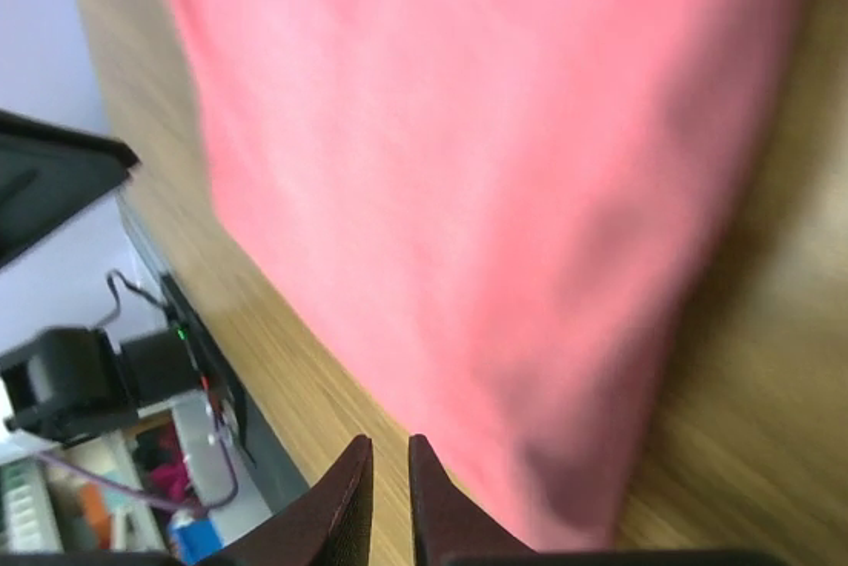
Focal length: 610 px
sideways offset of the pink cloth located at (481, 186) from fingertips - right by 0.021 metres
forward reach from the gripper tips to the pink cloth located at (481, 186) - 0.039 metres
